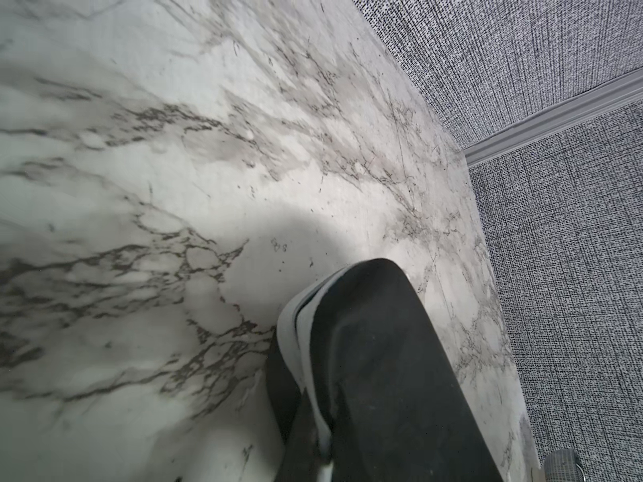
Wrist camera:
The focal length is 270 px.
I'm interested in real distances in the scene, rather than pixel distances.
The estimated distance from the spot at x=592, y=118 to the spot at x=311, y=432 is 80.3 cm.
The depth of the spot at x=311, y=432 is 7.0 cm.
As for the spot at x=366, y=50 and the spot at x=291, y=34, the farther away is the spot at x=366, y=50.
